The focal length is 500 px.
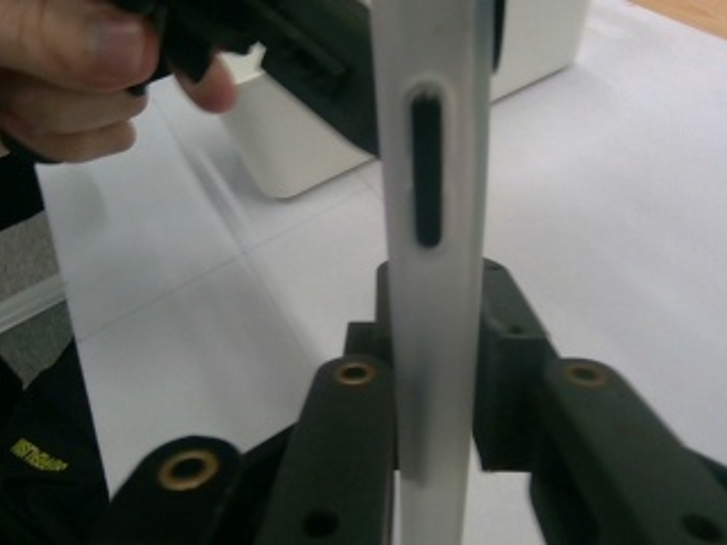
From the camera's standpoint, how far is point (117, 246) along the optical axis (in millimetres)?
335

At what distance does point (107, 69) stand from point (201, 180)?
0.255 meters

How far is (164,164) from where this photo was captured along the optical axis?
38.1 cm

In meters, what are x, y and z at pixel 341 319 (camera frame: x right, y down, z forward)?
(-0.011, 0.025, 0.270)

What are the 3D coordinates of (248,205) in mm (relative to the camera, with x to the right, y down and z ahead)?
(-77, -45, 339)

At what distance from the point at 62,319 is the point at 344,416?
1.312m

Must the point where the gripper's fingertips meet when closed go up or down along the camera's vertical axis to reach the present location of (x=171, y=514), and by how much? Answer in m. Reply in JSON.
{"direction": "down", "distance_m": 0.019}

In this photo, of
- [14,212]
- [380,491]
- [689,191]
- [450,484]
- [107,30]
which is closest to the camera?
[380,491]

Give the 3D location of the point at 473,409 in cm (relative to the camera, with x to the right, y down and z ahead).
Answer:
(1.9, 2.3, 8.2)

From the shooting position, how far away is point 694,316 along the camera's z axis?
234 millimetres

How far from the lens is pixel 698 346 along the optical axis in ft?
0.736

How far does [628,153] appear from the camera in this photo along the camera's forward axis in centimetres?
30.7

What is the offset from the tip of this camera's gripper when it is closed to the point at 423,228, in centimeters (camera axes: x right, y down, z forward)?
(-0.8, -1.2, -4.7)

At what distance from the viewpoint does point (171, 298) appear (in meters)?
0.301

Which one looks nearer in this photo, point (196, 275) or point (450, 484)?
point (450, 484)

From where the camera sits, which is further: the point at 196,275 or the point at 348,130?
the point at 196,275

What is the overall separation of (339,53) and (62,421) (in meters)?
0.344

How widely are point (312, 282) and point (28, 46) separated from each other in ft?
0.617

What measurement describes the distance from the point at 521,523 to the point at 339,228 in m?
0.191

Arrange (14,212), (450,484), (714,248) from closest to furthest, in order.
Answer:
(450,484), (714,248), (14,212)

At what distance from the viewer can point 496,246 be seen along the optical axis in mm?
281

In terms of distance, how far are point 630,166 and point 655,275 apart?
8.5cm

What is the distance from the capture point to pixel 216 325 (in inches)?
11.14

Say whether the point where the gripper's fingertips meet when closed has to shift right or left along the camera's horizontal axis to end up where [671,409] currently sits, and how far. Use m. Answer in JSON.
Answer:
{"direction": "right", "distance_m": 0.121}

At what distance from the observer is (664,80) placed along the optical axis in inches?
13.54

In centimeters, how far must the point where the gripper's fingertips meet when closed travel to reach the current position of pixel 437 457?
3.9

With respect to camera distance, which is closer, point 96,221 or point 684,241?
point 684,241
